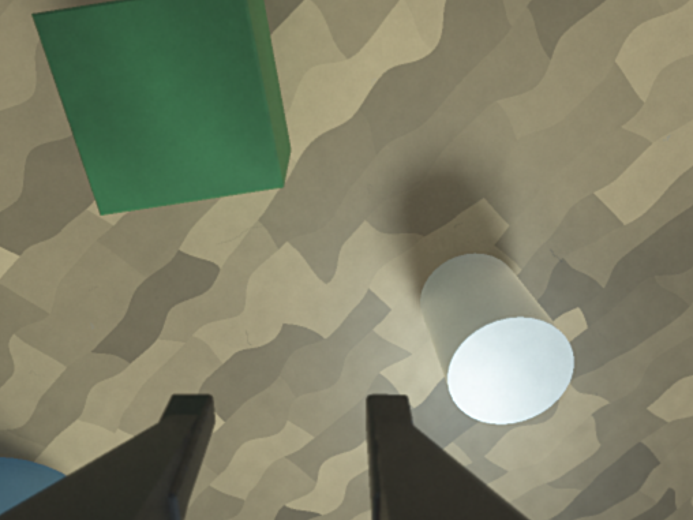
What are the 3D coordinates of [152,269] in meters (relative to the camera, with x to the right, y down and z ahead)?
(-0.071, 0.004, 0.200)

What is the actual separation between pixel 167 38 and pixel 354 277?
0.354 feet

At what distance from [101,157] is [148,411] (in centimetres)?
12.7

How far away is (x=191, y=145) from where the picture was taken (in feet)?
0.442

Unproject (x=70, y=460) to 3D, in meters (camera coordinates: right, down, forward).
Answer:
(-0.118, 0.086, 0.232)

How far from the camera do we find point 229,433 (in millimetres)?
231

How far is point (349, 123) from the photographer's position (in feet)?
0.598

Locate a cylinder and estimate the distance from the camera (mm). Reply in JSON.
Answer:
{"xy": [494, 340], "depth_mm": 161}

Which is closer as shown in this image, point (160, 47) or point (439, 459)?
point (439, 459)

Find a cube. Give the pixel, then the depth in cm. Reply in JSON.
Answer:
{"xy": [169, 98], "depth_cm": 13.0}

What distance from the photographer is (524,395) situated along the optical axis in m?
0.170

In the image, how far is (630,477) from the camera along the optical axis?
0.829 feet

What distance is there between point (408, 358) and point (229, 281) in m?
0.078

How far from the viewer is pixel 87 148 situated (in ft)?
0.439

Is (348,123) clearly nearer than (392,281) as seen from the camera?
Yes

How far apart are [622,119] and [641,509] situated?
0.190 meters

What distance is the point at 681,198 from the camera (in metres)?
0.199

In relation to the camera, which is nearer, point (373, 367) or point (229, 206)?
point (229, 206)

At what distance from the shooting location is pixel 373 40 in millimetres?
172
